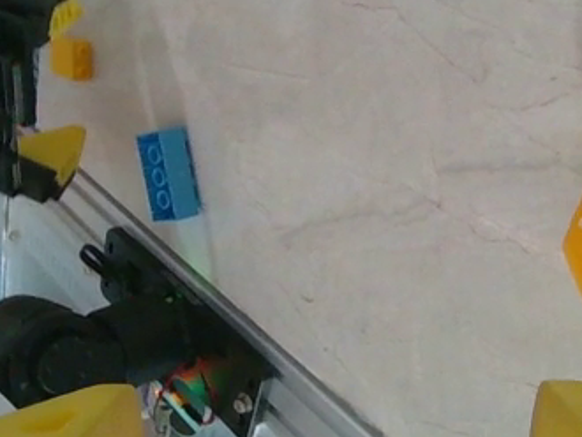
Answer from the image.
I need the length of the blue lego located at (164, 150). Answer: Roughly 6.2 cm
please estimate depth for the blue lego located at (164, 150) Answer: Roughly 47.5 cm
